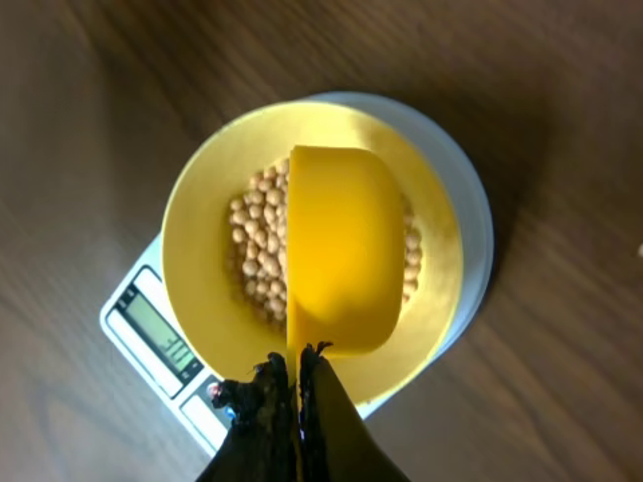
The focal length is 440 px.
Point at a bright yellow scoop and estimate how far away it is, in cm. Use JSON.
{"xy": [346, 221], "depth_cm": 11.2}
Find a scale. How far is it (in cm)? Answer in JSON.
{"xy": [141, 327], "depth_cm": 26.6}
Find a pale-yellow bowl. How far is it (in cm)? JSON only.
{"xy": [233, 342], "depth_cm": 19.5}
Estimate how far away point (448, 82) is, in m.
0.22
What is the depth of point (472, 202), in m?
0.19
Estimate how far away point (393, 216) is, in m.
0.12
